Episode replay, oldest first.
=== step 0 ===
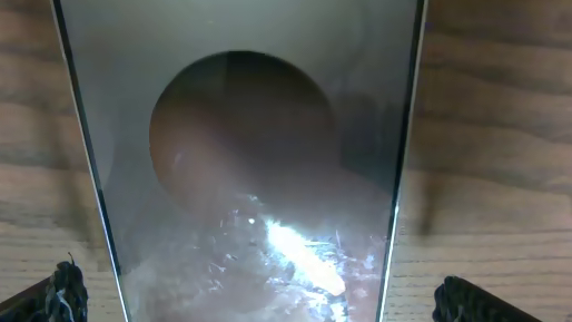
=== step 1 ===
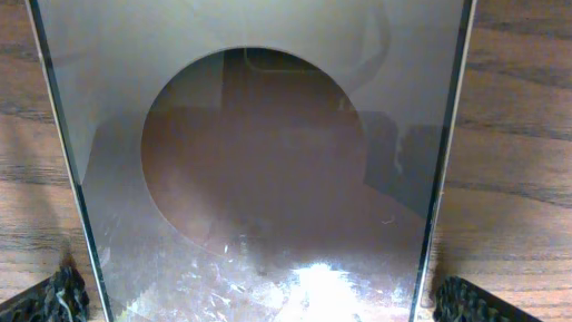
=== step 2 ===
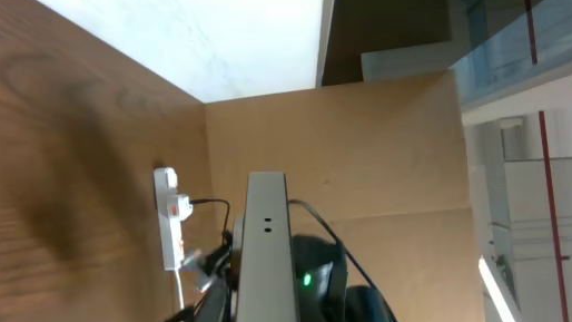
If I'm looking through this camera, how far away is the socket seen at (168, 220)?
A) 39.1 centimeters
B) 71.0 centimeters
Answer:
B
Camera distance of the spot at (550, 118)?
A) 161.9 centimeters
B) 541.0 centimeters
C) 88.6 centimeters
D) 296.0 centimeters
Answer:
D
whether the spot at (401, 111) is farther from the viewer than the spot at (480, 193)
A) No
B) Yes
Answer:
A
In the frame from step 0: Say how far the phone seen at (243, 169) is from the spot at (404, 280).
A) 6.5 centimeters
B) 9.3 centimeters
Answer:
A
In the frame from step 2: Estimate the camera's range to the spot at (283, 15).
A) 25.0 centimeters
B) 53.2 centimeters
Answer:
B
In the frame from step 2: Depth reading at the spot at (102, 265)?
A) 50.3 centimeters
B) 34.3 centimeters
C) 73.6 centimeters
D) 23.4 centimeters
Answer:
A
